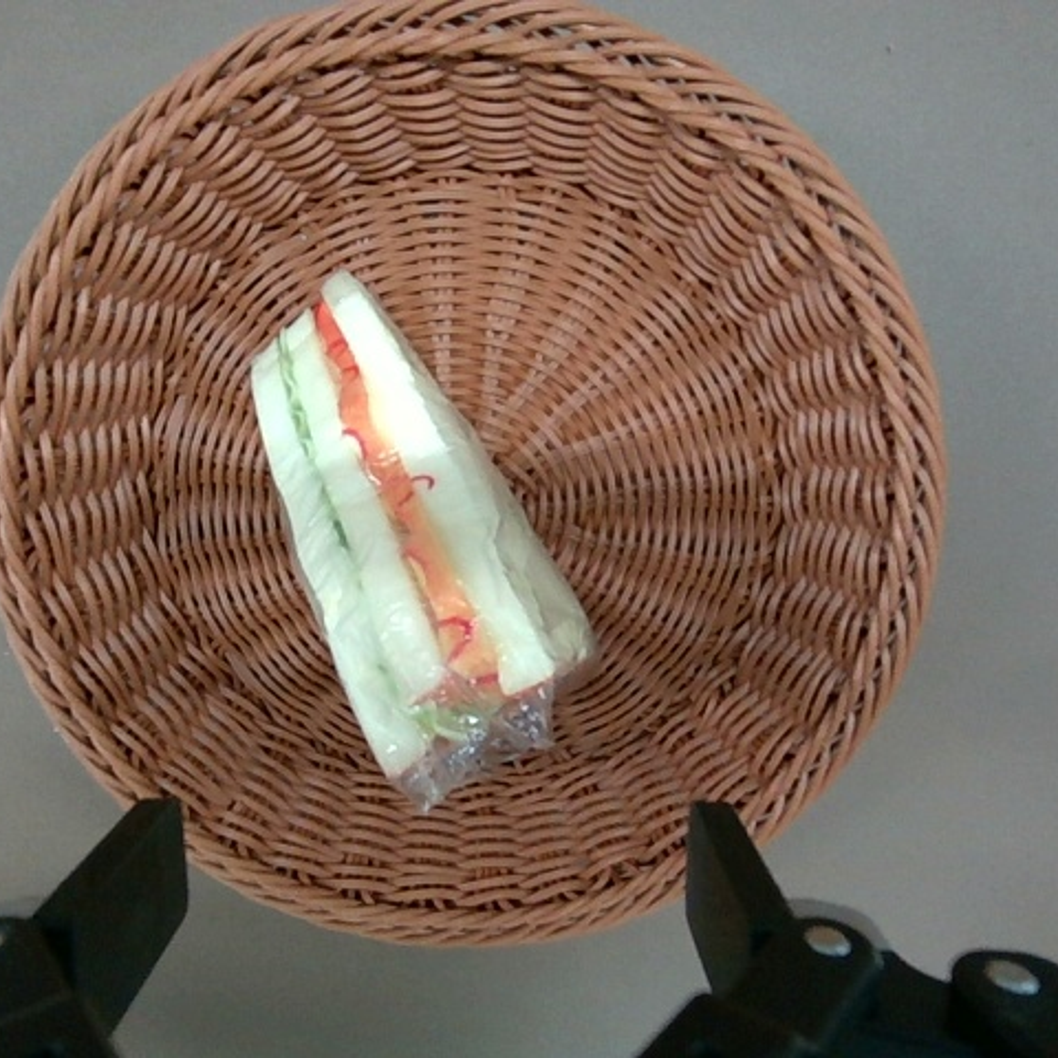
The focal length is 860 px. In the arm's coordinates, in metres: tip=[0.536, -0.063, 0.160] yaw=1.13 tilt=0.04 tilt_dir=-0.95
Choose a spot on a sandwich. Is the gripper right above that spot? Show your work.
Sandwich: pixel (415, 554)
Spot straight below the gripper: (453, 751)
Gap right in the image ≈ -0.011 m
Gap up in the image ≈ 0.039 m
Image right, in the arm's axes = (cos(yaw), sin(yaw)) = (cos(1.13), sin(1.13)) = (0.427, 0.904)
Image up, in the arm's axes = (-sin(yaw), cos(yaw)) = (-0.904, 0.427)
Move = gap right · image right + gap up · image up = -0.011 · (0.427, 0.904) + 0.039 · (-0.904, 0.427) = (-0.040, 0.007) m
Target = tip + move = (0.536, -0.063) + (-0.040, 0.007) = (0.496, -0.056) m
Distance to move = √((-0.040)² + 0.007²) = 0.041 m
Lined up (within 0.02 m)? 0.041 ≥ 0.02, so no
